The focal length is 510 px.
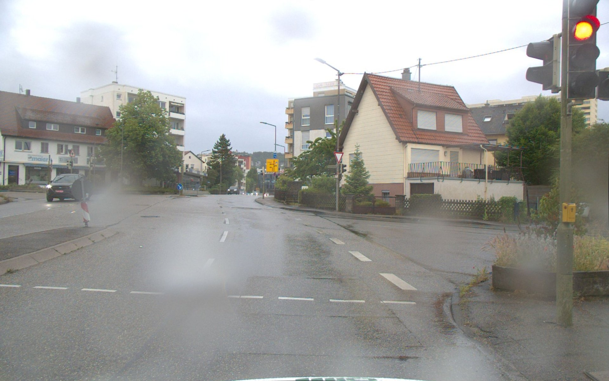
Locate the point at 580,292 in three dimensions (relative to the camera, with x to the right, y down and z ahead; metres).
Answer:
(3.53, 1.30, 6.65)

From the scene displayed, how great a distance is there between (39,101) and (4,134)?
9.43m

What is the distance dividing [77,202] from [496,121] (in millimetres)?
49742

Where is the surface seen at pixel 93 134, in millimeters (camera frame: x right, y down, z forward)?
(-32445, -7595, 76758)

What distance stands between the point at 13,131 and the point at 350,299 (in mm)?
73428

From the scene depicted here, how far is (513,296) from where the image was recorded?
6993mm

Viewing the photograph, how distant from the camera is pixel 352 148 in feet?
125

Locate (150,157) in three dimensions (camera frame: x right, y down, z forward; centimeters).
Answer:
(-2225, -397, 7151)

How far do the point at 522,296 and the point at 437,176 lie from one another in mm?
23948

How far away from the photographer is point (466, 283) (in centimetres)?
773

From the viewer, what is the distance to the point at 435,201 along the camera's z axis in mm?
27550

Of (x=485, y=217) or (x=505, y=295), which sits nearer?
(x=505, y=295)

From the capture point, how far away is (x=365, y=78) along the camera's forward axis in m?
35.9

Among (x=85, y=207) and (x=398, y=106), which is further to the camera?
(x=398, y=106)

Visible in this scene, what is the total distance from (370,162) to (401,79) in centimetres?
646

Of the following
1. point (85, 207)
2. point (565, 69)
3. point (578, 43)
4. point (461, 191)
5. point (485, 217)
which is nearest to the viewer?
point (578, 43)

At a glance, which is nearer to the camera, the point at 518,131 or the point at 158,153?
the point at 518,131

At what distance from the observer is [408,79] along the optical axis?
124 feet

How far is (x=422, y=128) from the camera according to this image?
34.2 metres

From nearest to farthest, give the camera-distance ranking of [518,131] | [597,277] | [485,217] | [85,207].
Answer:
[597,277], [85,207], [485,217], [518,131]

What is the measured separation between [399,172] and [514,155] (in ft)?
41.6

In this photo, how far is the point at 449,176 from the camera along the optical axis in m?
34.3

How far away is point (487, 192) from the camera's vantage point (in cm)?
3173
